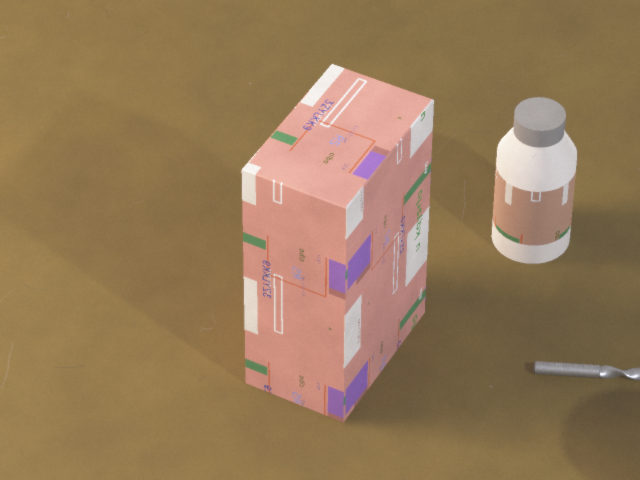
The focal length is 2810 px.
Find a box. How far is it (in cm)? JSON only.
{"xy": [336, 240], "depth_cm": 149.4}
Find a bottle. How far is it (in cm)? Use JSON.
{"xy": [534, 184], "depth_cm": 163.9}
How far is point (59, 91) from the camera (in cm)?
179.7
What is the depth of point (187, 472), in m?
1.560
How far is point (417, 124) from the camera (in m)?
1.528
